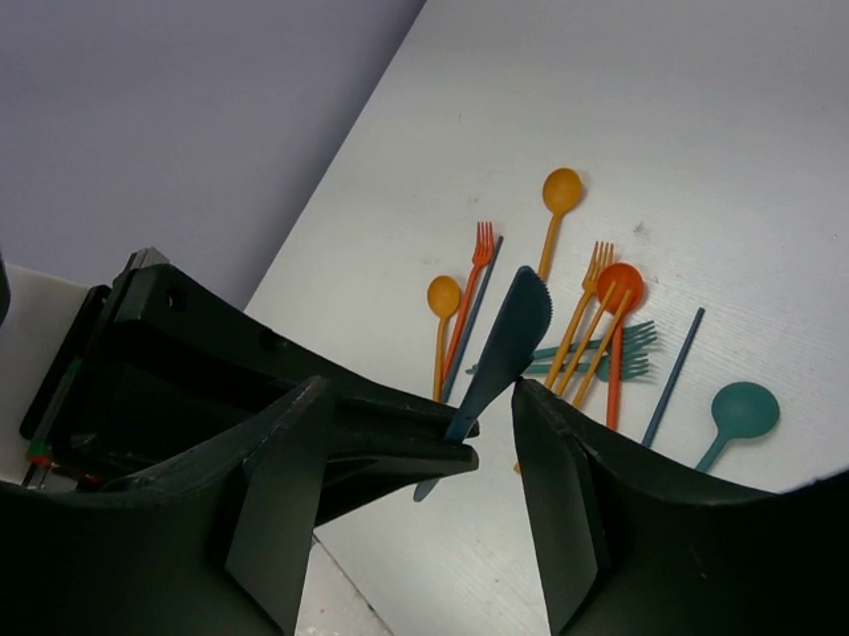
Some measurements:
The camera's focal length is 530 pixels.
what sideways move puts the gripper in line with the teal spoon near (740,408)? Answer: For the teal spoon near (740,408): 23.3 centimetres right.
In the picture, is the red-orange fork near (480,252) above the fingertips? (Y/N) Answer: Y.
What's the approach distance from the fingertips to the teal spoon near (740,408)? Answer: Something like 11.7 centimetres.
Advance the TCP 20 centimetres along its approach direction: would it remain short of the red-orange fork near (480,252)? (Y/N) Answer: Y
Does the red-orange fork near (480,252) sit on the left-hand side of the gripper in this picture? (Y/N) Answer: N
